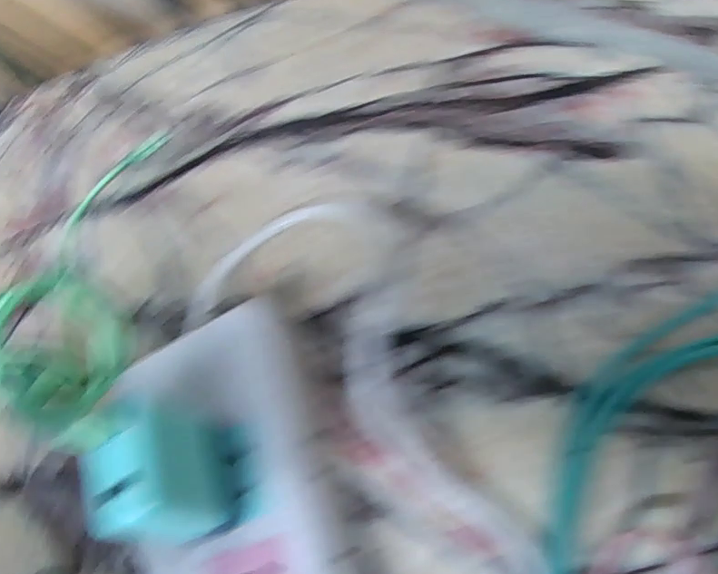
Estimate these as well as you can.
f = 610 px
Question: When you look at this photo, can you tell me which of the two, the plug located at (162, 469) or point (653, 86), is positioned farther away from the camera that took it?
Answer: point (653, 86)

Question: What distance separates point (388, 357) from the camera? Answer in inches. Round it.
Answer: 9

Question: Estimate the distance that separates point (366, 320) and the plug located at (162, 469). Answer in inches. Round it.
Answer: 4

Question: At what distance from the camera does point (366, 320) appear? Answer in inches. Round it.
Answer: 9

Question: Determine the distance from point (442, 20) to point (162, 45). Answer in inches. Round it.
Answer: 8

